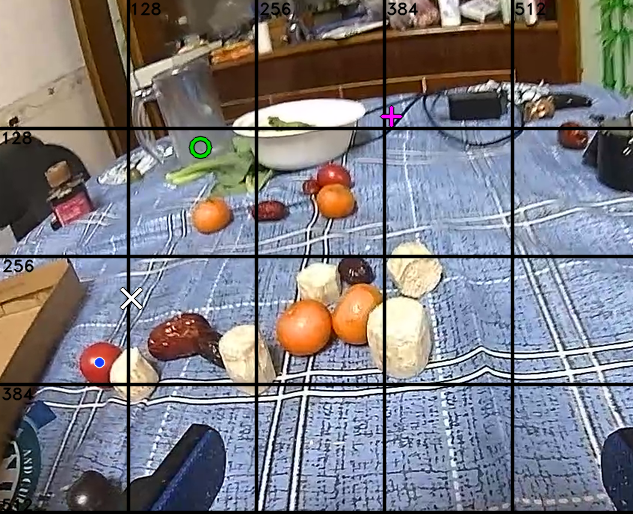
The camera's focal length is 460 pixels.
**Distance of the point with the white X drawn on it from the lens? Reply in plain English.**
The distance between the lens and the point with the white X drawn on it is 37.1 cm.

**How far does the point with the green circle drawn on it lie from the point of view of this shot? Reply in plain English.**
From where the picture was taken, the point with the green circle drawn on it is about 58.7 cm away.

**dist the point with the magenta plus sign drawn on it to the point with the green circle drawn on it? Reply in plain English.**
The real-world distance between the point with the magenta plus sign drawn on it and the point with the green circle drawn on it is approximately 26.2 cm.

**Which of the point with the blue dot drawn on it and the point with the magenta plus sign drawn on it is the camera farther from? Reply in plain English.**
Of the point with the blue dot drawn on it and the point with the magenta plus sign drawn on it, the one farther from the camera is the point with the magenta plus sign drawn on it.

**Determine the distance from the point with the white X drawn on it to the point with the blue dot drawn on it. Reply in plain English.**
The segment joining the point with the white X drawn on it and the point with the blue dot drawn on it has a length of 10.5 cm.

